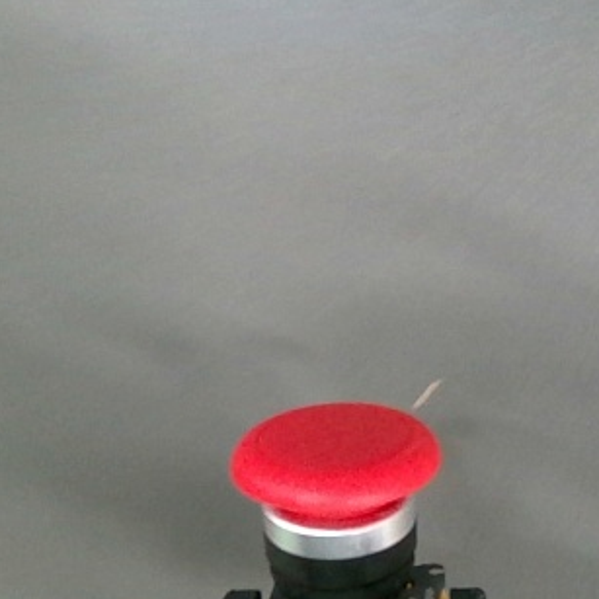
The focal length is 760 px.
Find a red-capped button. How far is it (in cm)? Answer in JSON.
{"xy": [330, 463], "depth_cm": 13.6}
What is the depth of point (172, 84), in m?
0.19
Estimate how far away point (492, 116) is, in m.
0.19
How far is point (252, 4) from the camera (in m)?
0.18
